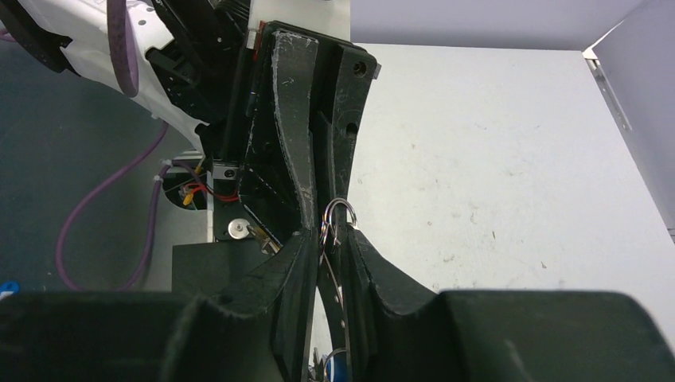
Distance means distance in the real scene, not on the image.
The vector from point column 216, row 25 to point column 544, row 37 has a length of 76.9 centimeters.
Point column 520, row 244 is at a depth of 55.5 centimeters.
distance from point column 253, row 121 to point column 514, row 41 is roughly 75.2 centimeters
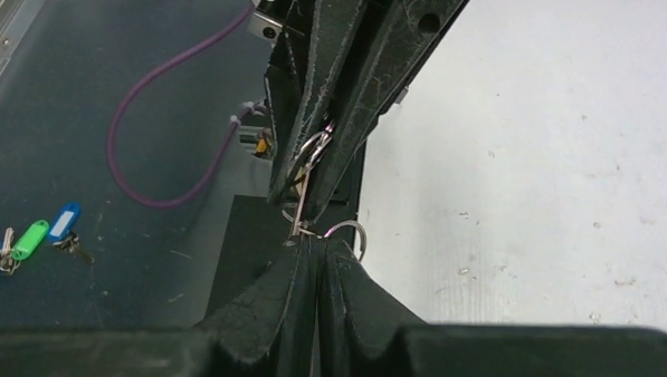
The vector from point column 508, row 113 to point column 577, row 124 has a length of 7.5 centimeters.
Point column 221, row 277 is at a depth of 47.8 centimeters.
distance from point column 221, row 277 to point column 539, row 99 is roughly 41.0 centimeters
